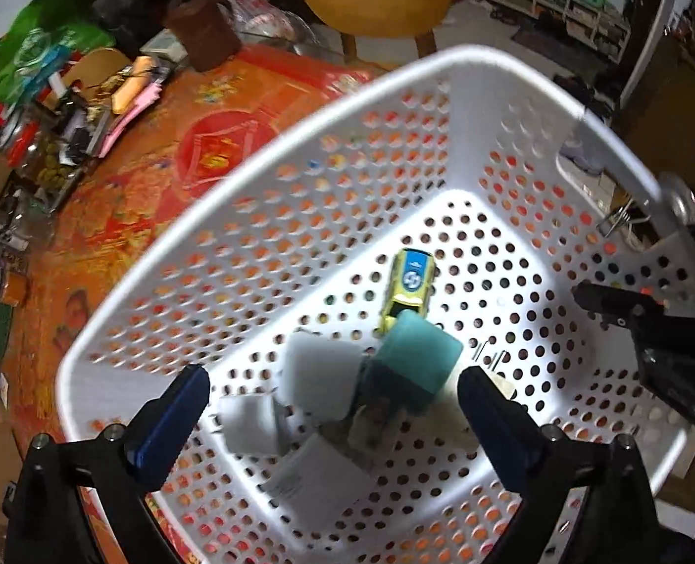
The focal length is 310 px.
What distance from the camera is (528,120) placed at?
12.5 cm

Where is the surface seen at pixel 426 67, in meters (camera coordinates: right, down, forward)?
(0.044, -0.116, 0.131)

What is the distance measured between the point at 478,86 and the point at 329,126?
91mm

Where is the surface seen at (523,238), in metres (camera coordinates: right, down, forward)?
(0.138, -0.033, 0.208)

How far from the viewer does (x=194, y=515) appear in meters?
0.131

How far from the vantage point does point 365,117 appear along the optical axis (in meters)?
0.136

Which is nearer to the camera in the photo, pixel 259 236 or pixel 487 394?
pixel 487 394

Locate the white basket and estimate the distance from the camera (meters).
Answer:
(264, 167), 0.127 meters

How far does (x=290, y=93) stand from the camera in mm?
313

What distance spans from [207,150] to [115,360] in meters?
0.267

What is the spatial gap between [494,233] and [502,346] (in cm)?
9.0

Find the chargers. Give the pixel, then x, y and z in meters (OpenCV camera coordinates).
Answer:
(417, 360), at (0.041, 0.045, 0.169)

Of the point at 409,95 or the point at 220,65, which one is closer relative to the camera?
the point at 409,95

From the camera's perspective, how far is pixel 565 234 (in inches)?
6.38

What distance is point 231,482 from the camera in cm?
18.3

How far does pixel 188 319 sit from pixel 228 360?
2.85 inches

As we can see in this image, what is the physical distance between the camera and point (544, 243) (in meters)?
0.187

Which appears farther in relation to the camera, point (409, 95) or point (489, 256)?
point (489, 256)

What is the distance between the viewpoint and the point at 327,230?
19.4 cm
